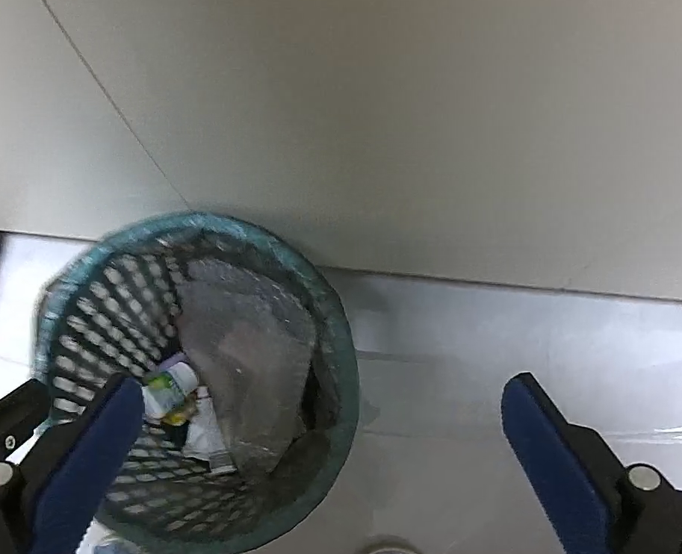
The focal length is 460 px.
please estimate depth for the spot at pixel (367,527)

52.2cm

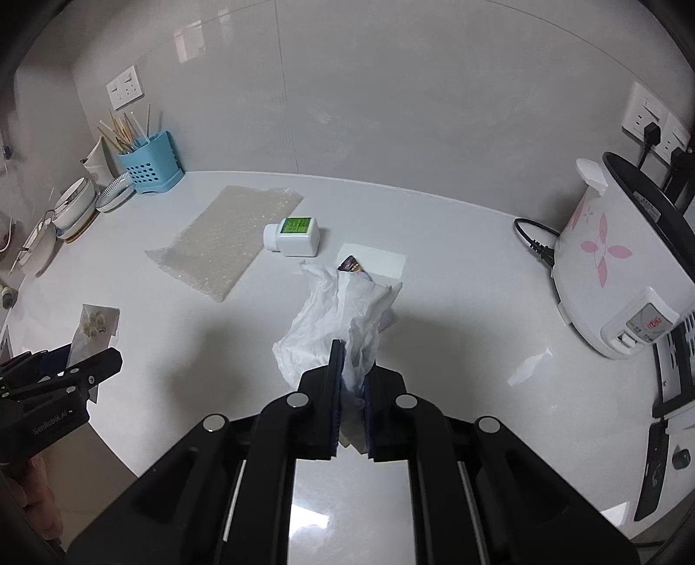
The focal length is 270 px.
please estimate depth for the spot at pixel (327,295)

12.3cm

